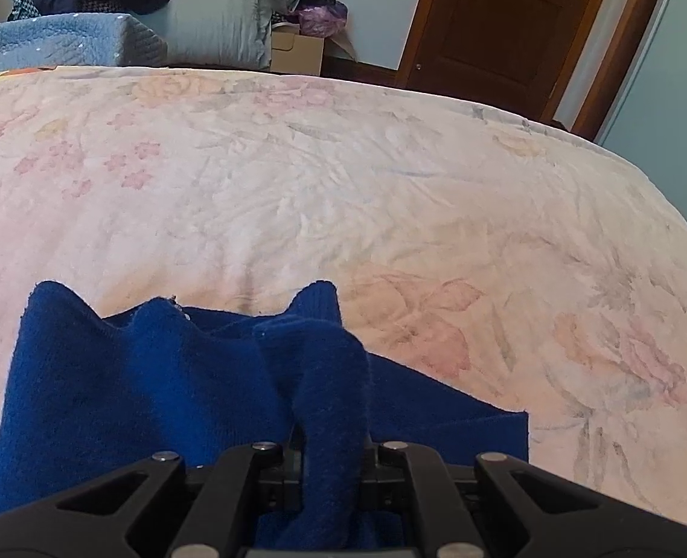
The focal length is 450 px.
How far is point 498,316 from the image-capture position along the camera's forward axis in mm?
283

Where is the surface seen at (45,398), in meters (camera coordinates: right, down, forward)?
(-0.114, 0.044, 0.140)

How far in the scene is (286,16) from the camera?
1.625 m

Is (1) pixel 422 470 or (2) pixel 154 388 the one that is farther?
(2) pixel 154 388

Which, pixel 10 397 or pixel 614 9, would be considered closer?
pixel 10 397

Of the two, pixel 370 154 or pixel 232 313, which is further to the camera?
pixel 370 154

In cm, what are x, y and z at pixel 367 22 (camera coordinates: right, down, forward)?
(12.8, -126.6, 196.2)

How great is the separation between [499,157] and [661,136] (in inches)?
32.02

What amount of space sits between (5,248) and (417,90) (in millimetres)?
2245

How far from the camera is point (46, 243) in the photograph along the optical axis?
0.246 metres

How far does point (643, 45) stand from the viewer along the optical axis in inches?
35.87

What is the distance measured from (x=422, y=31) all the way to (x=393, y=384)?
86.27 inches

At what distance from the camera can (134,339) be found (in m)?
0.177

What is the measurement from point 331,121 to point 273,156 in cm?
9.3

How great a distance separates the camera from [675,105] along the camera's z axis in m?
0.834

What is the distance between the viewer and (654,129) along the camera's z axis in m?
0.919

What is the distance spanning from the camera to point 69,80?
1.364ft
